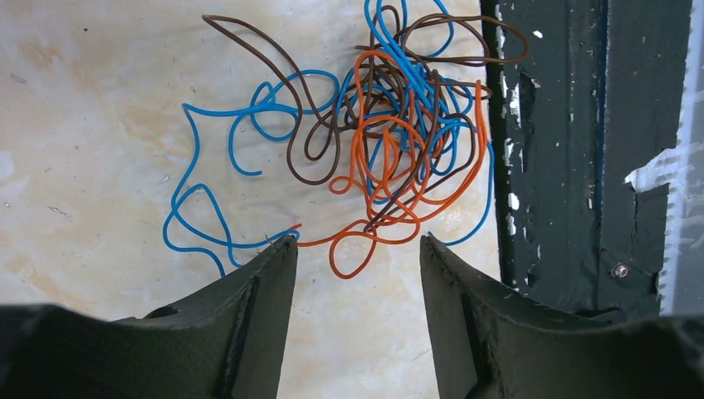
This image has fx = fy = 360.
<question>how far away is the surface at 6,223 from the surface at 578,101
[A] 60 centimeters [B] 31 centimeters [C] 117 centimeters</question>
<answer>[B] 31 centimeters</answer>
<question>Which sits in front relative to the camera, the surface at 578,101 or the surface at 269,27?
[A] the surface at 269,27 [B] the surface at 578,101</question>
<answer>[A] the surface at 269,27</answer>
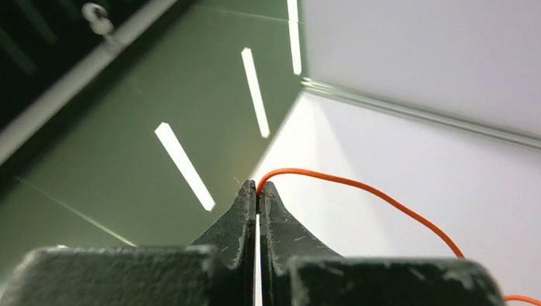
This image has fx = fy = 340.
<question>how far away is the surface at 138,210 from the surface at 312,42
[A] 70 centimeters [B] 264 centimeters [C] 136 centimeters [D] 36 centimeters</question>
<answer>[A] 70 centimeters</answer>
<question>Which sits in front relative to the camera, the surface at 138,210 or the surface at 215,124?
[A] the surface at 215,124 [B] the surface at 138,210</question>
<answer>[B] the surface at 138,210</answer>
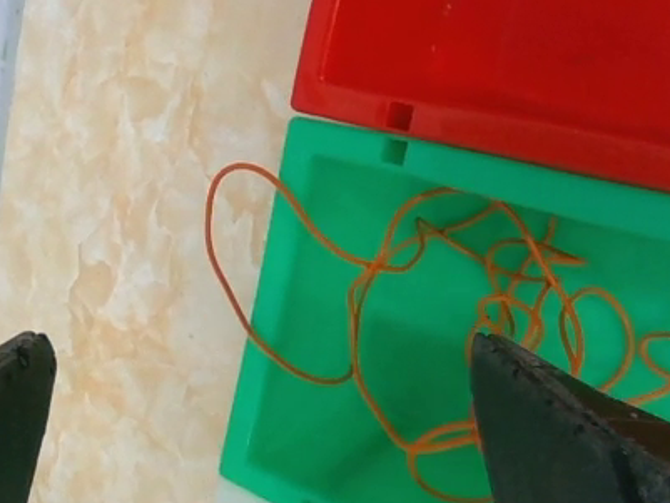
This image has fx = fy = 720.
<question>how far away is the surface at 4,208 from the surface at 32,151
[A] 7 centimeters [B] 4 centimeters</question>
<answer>[B] 4 centimeters</answer>
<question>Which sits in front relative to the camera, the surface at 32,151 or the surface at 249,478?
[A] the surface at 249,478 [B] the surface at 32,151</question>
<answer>[A] the surface at 249,478</answer>
